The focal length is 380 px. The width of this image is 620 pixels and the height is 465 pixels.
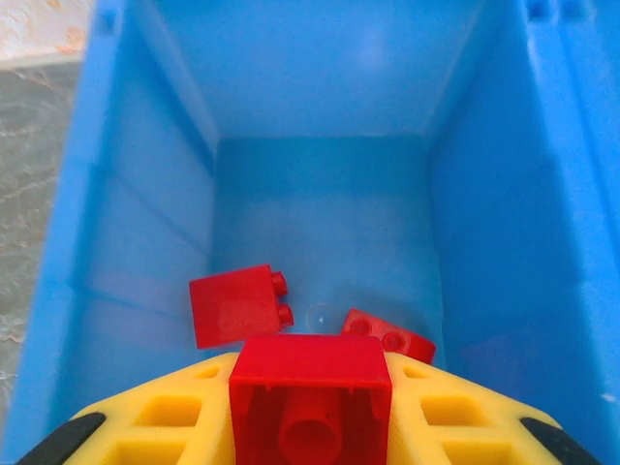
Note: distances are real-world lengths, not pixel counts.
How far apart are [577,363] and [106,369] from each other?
0.130m

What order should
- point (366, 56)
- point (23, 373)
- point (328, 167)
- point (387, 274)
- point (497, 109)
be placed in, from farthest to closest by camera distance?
point (328, 167) > point (387, 274) > point (366, 56) > point (497, 109) > point (23, 373)

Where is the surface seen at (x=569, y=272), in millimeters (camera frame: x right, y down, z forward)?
(69, 10, 99)

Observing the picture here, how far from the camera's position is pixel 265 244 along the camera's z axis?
0.701 feet

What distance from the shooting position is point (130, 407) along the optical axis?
0.216 ft

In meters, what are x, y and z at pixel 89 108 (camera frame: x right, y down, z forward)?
(-0.066, -0.039, 0.116)

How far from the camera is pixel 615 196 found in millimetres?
100

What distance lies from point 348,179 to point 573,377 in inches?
5.92

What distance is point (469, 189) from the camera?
16.4cm

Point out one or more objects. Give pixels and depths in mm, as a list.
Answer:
- blue container [146, 193]: 142 mm
- red lego [310, 392]: 68 mm

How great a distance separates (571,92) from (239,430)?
12.5cm

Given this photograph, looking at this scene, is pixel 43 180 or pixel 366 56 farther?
pixel 43 180

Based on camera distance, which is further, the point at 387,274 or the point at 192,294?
the point at 387,274

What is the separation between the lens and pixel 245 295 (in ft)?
0.568

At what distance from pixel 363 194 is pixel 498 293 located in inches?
3.95

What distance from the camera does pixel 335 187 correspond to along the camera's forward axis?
0.729 ft

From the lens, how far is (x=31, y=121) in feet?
0.817

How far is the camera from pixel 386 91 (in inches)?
7.48
